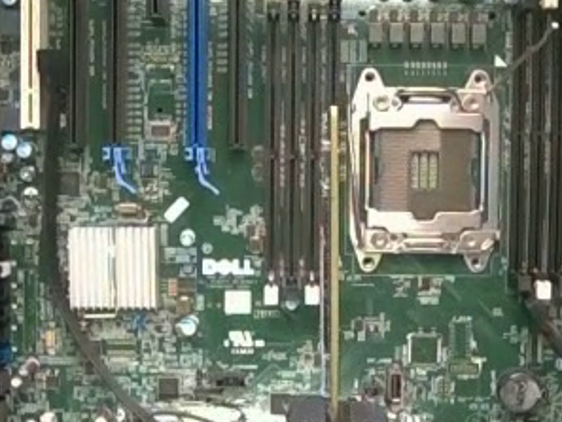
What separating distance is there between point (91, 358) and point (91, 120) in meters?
0.122

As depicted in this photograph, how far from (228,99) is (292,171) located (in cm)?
4.9

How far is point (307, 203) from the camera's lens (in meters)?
0.382

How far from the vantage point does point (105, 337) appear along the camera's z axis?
15.34 inches

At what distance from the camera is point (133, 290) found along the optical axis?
381 millimetres

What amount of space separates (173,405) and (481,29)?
0.251 metres

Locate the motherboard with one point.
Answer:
(186, 305)

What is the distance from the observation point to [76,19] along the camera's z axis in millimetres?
377

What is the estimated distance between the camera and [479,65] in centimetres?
37.9

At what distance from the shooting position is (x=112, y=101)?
1.244ft

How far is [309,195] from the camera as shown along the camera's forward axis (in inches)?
15.02

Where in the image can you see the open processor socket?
[424, 167]

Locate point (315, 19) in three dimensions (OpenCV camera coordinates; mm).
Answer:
(17, -97, 376)

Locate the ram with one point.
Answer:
(335, 248)

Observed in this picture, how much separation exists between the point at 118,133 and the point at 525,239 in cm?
21.5

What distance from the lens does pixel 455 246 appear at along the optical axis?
380mm

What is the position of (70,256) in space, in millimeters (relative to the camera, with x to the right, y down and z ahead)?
(-107, 23, 381)
